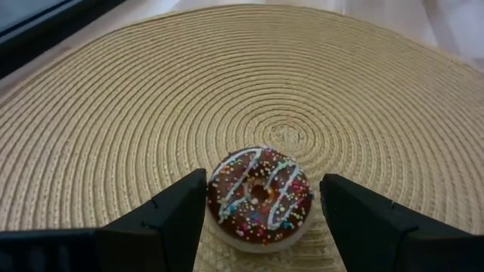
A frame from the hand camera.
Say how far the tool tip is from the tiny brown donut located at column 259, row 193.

approx. 0.006 meters

